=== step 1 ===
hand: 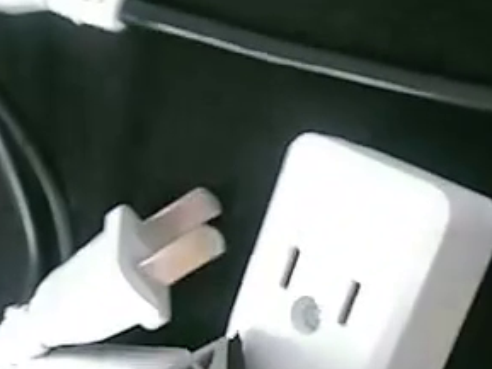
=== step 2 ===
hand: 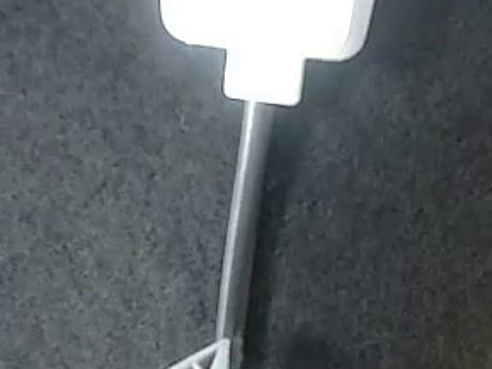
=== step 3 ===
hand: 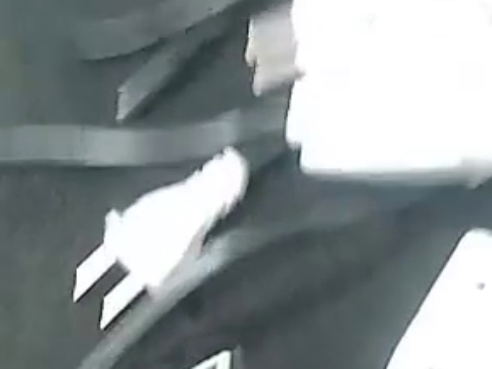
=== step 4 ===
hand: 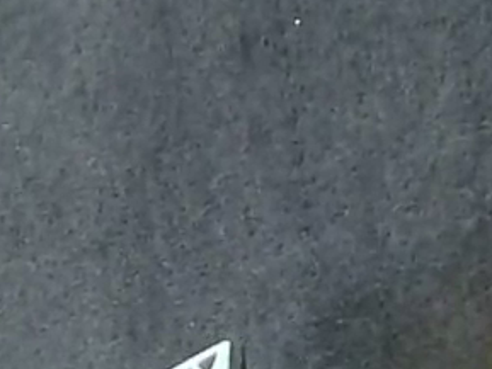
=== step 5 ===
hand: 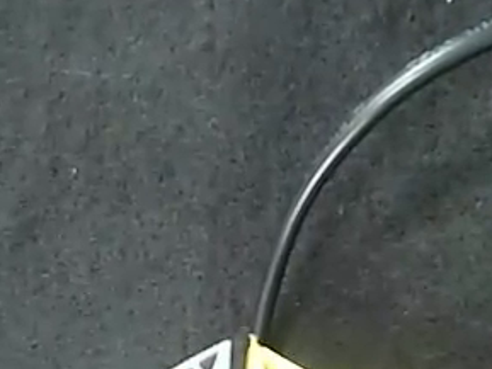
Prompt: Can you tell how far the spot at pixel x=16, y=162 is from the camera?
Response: 15.8 centimetres

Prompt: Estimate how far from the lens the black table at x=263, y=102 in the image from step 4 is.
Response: 14.4 centimetres

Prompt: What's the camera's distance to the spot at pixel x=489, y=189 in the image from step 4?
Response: 13.2 centimetres

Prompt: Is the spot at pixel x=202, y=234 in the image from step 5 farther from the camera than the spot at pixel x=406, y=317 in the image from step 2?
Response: Yes

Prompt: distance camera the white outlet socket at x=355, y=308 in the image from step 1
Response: 11.4 centimetres

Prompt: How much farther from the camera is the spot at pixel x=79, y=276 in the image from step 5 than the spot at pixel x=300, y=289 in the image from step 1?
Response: 3.2 centimetres

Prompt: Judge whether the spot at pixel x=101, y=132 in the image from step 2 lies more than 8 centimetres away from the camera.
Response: Yes

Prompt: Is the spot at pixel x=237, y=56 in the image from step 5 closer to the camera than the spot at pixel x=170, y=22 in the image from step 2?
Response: No

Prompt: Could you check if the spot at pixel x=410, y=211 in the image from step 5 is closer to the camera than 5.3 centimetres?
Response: No

